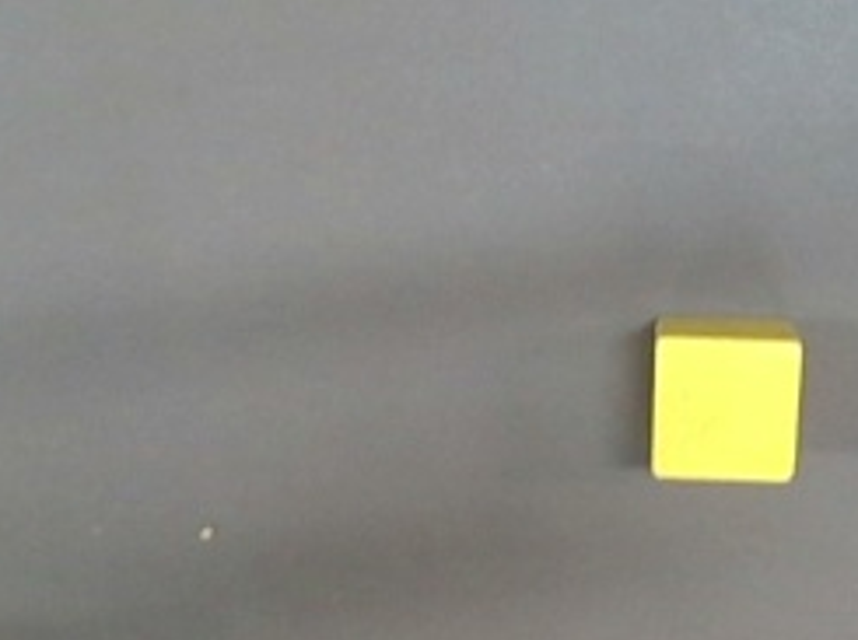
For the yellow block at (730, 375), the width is 5.1 centimetres.
